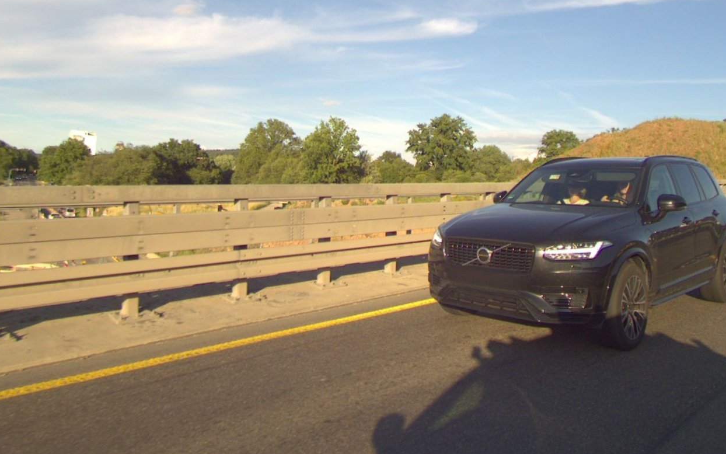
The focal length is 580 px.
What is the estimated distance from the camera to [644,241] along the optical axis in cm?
544

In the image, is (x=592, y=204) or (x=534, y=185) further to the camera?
(x=534, y=185)

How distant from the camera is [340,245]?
752cm

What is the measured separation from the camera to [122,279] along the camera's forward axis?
157 ft

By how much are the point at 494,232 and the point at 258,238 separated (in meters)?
2.60

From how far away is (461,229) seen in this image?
20.2 ft

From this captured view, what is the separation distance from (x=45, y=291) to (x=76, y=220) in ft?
148

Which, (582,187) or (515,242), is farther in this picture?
(582,187)

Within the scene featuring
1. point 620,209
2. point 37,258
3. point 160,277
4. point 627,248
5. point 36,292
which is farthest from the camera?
point 160,277

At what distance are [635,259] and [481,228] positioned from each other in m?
1.34

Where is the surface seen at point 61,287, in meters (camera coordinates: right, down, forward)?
(-20.02, 3.87, 37.41)

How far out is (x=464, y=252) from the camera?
5.98 meters

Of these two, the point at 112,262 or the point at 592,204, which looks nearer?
the point at 112,262

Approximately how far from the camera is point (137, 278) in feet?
160

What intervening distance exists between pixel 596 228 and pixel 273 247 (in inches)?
134

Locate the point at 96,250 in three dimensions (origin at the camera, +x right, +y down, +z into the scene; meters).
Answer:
(-2.49, 0.21, 5.27)

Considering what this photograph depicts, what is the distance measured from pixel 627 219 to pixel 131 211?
4754 millimetres

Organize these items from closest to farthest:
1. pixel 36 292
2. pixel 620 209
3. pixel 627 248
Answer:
1. pixel 627 248
2. pixel 620 209
3. pixel 36 292

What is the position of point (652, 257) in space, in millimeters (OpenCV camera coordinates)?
(2696, 259, 5728)

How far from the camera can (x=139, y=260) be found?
18.2 ft

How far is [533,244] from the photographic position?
5439 mm

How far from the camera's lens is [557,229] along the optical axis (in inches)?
211

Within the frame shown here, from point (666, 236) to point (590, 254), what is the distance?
1180mm
